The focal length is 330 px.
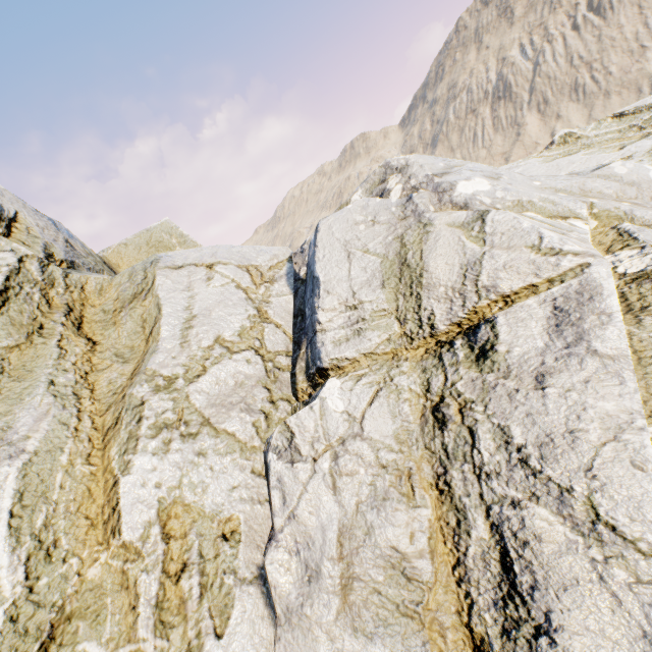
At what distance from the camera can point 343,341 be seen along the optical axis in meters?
5.03

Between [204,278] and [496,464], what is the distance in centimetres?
640

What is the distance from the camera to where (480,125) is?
187 feet

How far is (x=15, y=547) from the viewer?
3.58 m

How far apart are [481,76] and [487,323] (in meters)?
78.3

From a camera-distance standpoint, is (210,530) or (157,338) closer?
(210,530)

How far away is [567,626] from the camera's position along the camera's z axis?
263cm

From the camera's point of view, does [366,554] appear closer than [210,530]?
Yes

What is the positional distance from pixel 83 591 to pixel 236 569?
173 centimetres

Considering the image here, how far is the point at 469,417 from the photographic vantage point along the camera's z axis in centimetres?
377

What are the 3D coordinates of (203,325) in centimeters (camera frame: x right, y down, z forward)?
(-240, -1, 638)

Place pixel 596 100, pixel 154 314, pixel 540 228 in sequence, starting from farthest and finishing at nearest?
1. pixel 596 100
2. pixel 154 314
3. pixel 540 228

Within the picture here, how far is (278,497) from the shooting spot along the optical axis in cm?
442

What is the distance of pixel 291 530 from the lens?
4125mm

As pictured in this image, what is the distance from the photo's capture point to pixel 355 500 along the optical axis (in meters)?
4.00

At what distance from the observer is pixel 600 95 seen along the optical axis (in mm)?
41250

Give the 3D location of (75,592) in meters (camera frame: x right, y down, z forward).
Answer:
(-2.87, 3.06, 3.74)

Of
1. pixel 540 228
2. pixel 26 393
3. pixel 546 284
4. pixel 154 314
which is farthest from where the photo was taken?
pixel 154 314

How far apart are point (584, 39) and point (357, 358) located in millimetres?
67400

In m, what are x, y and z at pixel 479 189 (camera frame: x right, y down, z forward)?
(2.48, -2.20, 5.28)

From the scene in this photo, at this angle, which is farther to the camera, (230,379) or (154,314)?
(154,314)

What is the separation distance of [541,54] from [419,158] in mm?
65887

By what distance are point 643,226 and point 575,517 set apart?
436cm
